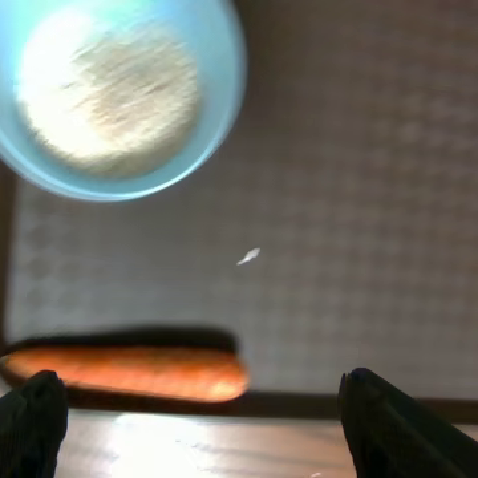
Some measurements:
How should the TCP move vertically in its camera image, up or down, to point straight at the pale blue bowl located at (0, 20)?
Up.

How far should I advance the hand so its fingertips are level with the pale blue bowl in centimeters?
14.5 centimeters.

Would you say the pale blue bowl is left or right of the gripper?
Left.

